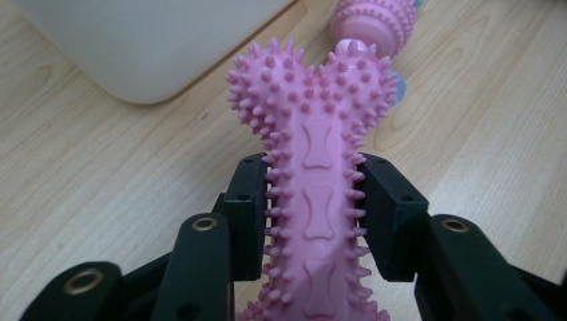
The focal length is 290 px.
Is point (x=252, y=229) farther from the camera than point (x=421, y=169)? Write 1 for yes and 0 for no. -> 0
The pink spiked bone toy at pixel (x=313, y=174): less than 0.1 m from camera? Write 1 for yes and 0 for no. -> 1
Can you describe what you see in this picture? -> A pink, spiky bone-shaped toy is between two black gripper fingers above a light wood-grain surface, with another pink spiky object and part of a whitish container nearby.
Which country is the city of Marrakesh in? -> Marrakesh is in Morocco.
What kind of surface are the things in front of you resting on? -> A light wood-grain surface
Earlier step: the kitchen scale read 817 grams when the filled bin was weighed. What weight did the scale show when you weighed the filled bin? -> The scale showed 817 grams.
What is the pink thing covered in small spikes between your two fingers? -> A bone-shaped toy
